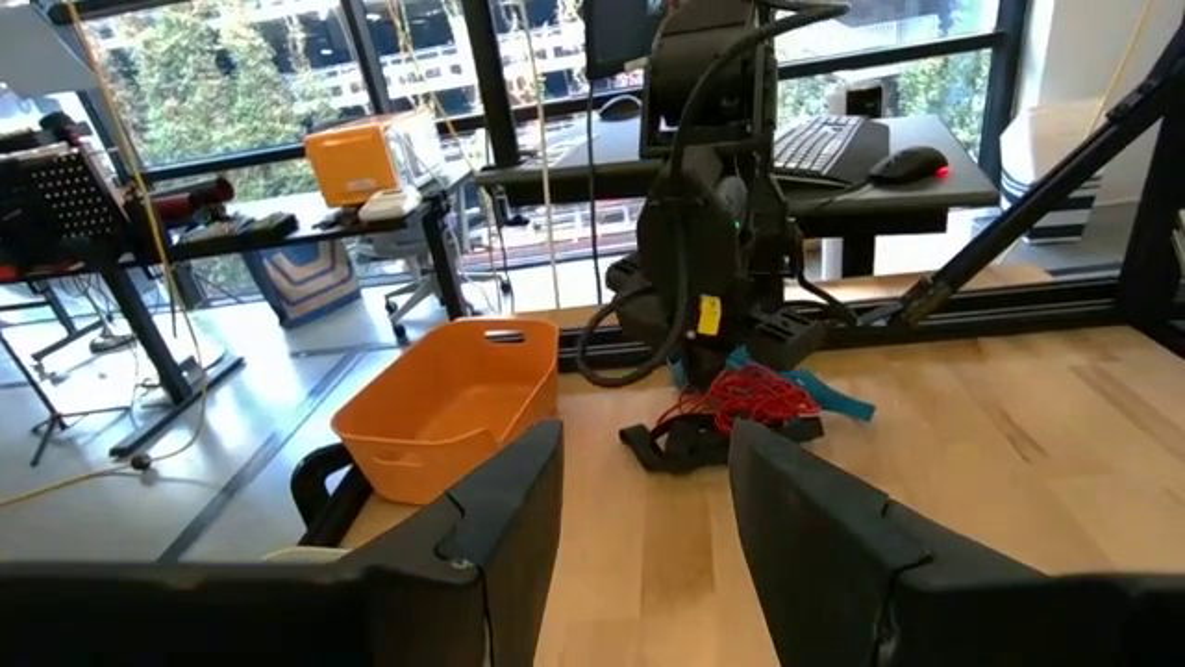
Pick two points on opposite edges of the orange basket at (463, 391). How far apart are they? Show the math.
True size ≈ 22.0 cm
Edges: (359, 468), (556, 327)
Size in pixels = sqrt((556 - 359)^2 + (468 - 327)^2) = 242 px
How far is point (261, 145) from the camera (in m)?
3.323
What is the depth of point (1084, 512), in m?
0.381
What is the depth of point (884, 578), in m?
0.059
